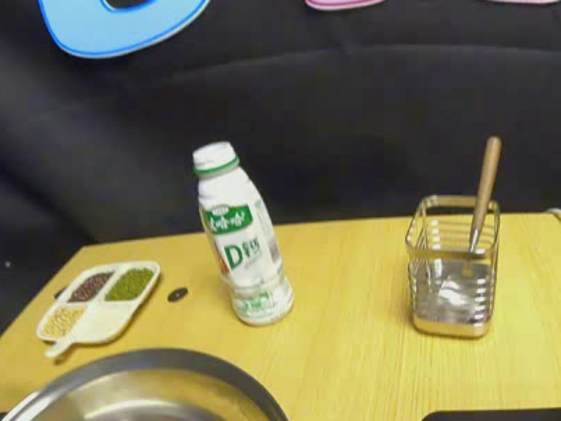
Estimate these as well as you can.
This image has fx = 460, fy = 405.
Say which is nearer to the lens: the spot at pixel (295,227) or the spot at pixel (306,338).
From the camera's viewpoint, the closer of the spot at pixel (295,227) and the spot at pixel (306,338) is the spot at pixel (306,338).
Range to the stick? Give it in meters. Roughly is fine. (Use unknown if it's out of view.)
The distance from the camera to the stick is 0.39 m.
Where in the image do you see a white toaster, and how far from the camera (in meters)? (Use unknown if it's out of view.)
unknown
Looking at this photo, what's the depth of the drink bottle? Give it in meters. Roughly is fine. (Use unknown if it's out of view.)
The range from the camera to the drink bottle is 0.41 m.
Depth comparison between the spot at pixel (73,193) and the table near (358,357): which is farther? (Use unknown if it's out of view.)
Between the spot at pixel (73,193) and the table near (358,357), the one lying at greater depth is the spot at pixel (73,193).
